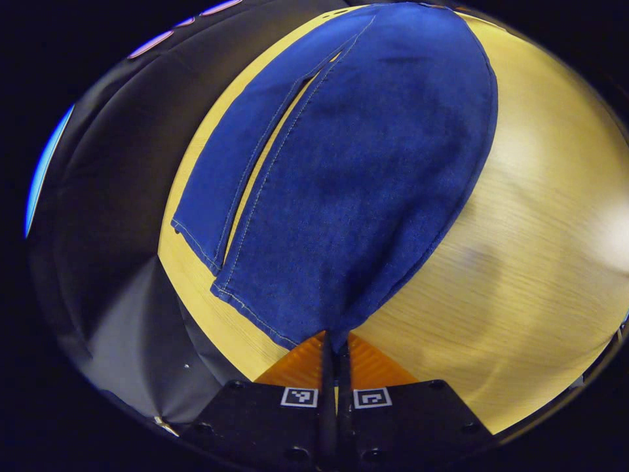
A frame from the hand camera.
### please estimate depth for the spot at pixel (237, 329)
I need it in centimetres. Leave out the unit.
20.3

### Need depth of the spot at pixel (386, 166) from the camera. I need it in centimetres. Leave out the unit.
11.8

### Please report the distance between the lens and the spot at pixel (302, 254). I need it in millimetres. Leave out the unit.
149

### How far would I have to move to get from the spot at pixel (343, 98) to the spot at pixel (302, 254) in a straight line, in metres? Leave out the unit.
0.147

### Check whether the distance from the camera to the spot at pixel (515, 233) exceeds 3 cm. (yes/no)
Yes.

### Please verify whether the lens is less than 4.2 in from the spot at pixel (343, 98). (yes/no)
No.

